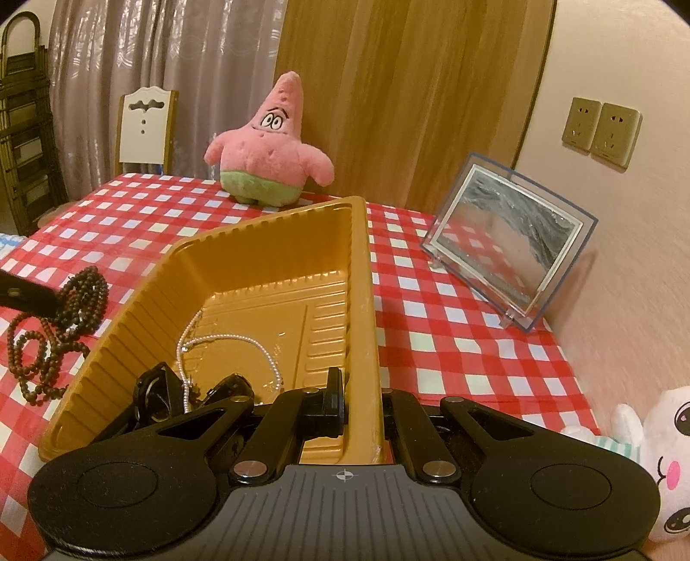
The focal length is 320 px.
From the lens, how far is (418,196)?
619 millimetres

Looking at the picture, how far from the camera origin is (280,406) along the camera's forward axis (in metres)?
0.08

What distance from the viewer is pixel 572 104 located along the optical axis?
348mm

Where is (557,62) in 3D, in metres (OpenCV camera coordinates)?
(0.393, -0.436, 0.372)

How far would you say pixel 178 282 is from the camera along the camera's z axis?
0.944 ft

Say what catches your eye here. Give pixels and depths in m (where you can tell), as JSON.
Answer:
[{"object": "thin silver bead chain", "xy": [245, 337]}, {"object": "white plush toy", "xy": [664, 465]}, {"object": "white chair", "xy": [144, 129], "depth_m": 1.170}, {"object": "pink starfish plush", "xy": [270, 146], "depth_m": 0.462}, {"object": "gold plastic tray", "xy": [242, 258], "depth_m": 0.311}, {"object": "brown beaded necklace", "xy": [56, 327]}]

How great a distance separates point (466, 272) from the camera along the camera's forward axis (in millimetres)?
429

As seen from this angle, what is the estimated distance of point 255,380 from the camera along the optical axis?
0.689 ft

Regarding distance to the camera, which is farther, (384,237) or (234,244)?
(384,237)

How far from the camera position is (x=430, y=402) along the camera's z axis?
269 mm

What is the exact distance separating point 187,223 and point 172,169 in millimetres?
1227

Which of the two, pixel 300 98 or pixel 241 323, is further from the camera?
pixel 300 98

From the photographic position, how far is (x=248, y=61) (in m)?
1.11

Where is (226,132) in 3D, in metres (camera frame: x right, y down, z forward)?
(-0.212, -0.299, 0.496)

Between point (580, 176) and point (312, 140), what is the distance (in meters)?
0.47

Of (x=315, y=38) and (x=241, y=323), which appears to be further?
(x=315, y=38)

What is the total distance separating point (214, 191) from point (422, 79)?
0.45m

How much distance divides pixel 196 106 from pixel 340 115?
1.13m
